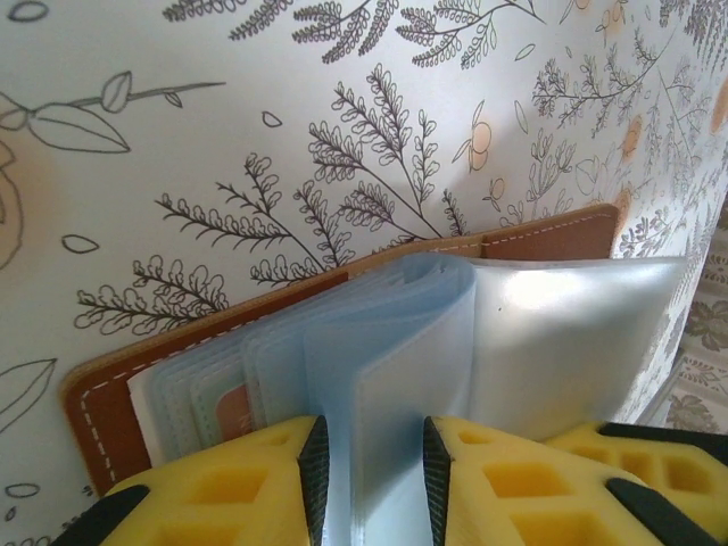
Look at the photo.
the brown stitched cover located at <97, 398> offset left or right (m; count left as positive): +0.046
